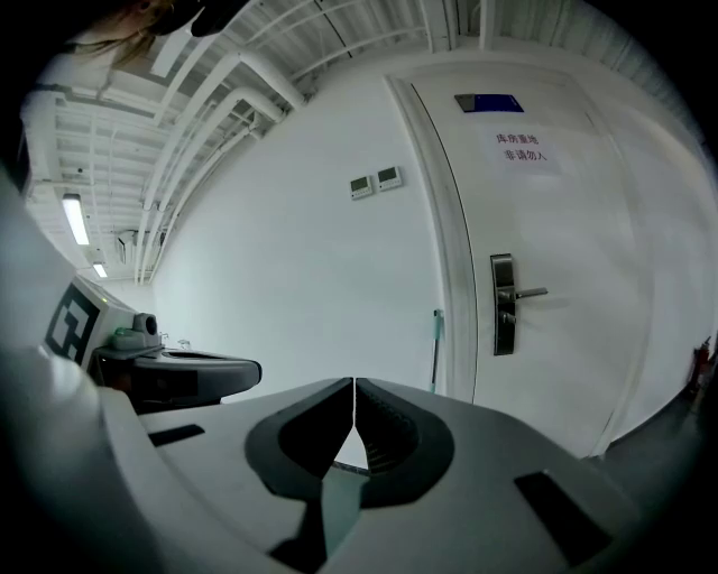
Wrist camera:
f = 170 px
Tell me how far into the scene the spot at pixel <442, 276> sits, measured from the camera. A rough figure will do.
roughly 20 in
Tell me how far into the scene the pole at <436, 351> sits, measured from the camera. A rough figure will do.
roughly 21 in
Tell me how far into the scene the metal handle at <513, 299> sits, measured from the camera. A rough figure will do.
roughly 17 in
Tell me how far into the scene the spot at pixel <491, 213> sits, measured from the camera. A rough figure will do.
roughly 18 in
